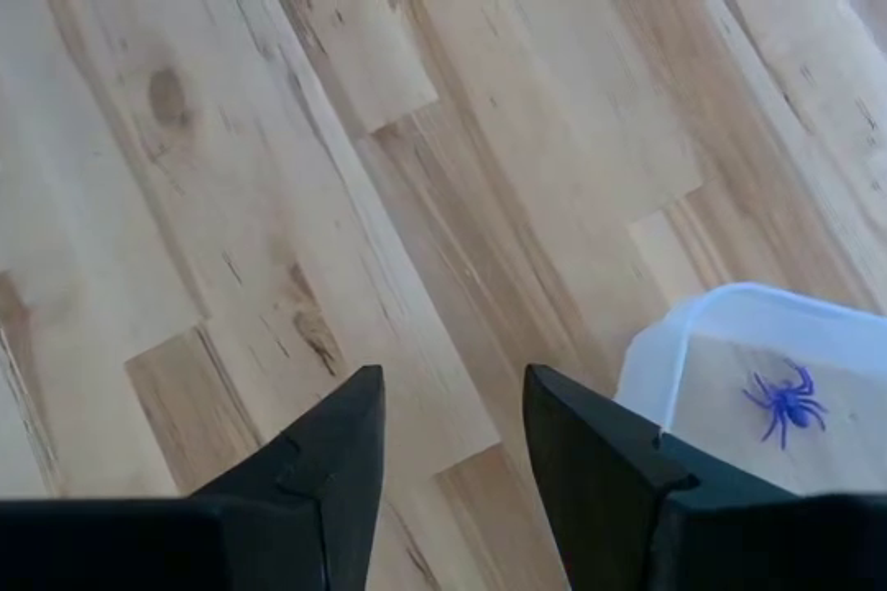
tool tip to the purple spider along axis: 9.0 cm
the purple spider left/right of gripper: right
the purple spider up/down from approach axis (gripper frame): 6.1 cm down
